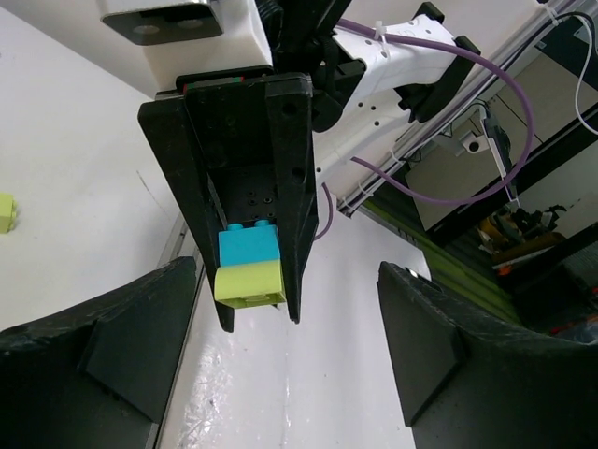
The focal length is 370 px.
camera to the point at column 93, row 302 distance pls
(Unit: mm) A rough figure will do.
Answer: 96
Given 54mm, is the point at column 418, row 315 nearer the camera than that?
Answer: No.
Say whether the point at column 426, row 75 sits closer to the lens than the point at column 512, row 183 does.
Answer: Yes.
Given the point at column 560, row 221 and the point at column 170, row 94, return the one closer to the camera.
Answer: point at column 170, row 94
